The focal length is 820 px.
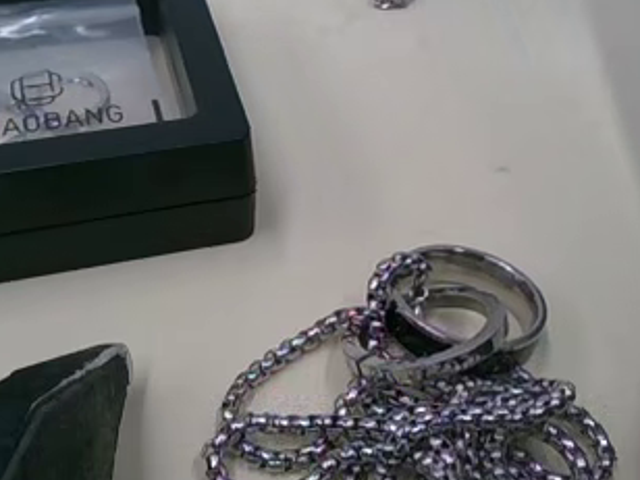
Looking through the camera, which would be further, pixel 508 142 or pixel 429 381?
pixel 508 142

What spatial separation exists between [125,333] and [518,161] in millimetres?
71

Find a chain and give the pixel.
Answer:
(414, 462)

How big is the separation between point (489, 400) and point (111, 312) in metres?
0.054

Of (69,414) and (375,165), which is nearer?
(69,414)

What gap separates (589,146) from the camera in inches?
5.69

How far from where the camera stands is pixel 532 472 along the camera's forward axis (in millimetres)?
97

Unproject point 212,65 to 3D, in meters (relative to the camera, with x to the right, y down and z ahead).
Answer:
(-0.016, -0.026, 0.126)

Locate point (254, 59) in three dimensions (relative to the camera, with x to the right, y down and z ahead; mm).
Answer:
(-13, -34, 160)

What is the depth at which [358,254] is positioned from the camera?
124mm

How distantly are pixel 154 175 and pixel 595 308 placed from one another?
6.5cm

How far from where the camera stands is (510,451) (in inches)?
3.91

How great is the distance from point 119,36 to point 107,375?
0.079 m

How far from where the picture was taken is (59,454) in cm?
7.6

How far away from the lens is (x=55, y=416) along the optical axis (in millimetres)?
76

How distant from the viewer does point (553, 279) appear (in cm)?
12.1

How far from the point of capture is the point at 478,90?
0.509 ft
